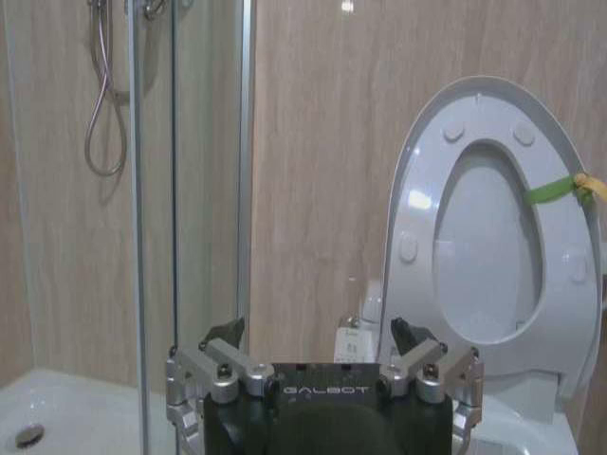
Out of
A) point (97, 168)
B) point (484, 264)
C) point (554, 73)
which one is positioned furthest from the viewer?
point (97, 168)

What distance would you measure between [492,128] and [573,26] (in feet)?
1.444

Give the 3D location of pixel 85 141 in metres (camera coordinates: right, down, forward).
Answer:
(-0.735, -0.231, 1.037)

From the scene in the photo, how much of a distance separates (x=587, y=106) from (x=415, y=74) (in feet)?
1.457

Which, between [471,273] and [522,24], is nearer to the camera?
[471,273]

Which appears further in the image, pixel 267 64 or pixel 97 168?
pixel 97 168

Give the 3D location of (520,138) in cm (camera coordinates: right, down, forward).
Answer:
(42.8, -13.8, 59.1)

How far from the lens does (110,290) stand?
1.088 metres

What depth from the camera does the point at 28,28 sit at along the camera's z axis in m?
1.028

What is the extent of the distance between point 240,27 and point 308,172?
0.370 m

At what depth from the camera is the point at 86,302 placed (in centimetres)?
110.9

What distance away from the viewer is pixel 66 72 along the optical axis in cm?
102.3

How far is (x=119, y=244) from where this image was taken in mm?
1069

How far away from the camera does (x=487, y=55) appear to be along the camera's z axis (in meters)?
0.825

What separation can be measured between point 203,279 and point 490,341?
0.628 metres

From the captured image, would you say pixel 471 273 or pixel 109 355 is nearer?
pixel 471 273

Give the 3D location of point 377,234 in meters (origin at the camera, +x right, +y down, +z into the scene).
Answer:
(0.221, 0.005, 0.913)

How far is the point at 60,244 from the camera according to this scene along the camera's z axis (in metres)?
1.102

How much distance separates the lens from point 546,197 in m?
0.558

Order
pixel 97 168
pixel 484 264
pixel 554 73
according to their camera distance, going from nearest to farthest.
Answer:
1. pixel 484 264
2. pixel 554 73
3. pixel 97 168

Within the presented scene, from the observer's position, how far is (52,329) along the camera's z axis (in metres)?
1.144

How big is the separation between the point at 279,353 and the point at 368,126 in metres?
0.589

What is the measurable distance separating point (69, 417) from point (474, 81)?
1.418 metres
